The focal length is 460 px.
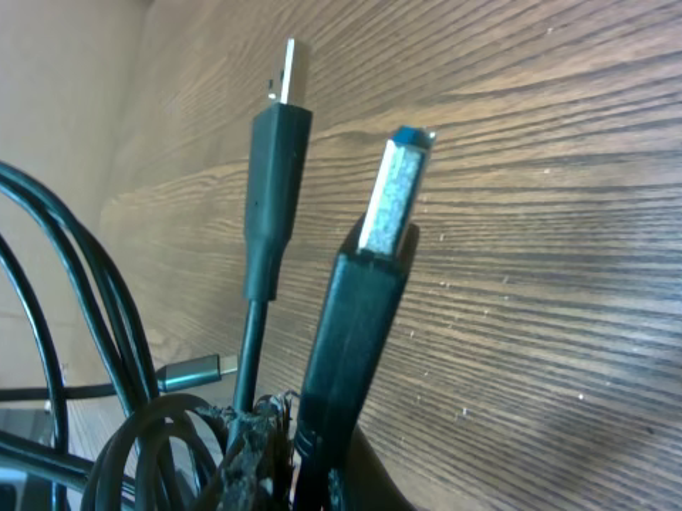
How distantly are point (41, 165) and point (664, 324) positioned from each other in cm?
89.8

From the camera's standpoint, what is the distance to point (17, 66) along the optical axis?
0.738 meters

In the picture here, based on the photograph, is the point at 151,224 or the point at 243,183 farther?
the point at 151,224

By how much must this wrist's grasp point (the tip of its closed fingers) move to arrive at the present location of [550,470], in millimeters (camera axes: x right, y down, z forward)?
(71, 33, 53)

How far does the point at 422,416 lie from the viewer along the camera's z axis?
189mm

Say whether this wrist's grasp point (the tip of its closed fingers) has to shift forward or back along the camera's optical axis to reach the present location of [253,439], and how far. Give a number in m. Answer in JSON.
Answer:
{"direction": "back", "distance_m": 0.022}

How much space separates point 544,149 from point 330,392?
0.132 metres

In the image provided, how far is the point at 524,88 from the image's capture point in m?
0.181

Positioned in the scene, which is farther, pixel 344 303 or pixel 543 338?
pixel 543 338

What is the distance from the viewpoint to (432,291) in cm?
19.7

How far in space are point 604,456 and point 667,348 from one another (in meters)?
0.036

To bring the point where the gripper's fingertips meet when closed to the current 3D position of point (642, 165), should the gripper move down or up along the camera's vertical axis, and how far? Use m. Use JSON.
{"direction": "up", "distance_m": 0.062}

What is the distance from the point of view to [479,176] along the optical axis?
190 mm

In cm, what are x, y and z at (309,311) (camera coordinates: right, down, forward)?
(-1.8, 3.2, 26.1)

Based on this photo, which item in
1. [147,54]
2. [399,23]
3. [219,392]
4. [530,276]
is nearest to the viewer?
[530,276]

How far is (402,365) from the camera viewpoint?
201 mm

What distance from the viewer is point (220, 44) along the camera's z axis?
1.554 feet

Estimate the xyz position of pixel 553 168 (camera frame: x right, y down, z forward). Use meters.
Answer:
(0.075, -0.031, 0.166)

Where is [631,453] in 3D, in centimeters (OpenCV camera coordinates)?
(8.1, 5.5, 13.3)

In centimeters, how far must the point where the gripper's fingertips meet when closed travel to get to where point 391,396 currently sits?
11.5

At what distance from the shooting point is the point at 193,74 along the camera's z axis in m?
0.526

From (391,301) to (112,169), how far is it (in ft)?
2.802

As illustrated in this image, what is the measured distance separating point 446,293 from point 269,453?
0.443ft

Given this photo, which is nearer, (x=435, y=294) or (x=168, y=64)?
(x=435, y=294)

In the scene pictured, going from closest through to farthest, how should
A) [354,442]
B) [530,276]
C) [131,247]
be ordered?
[354,442] < [530,276] < [131,247]

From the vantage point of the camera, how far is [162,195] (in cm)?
53.1

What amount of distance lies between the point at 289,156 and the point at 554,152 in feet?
0.384
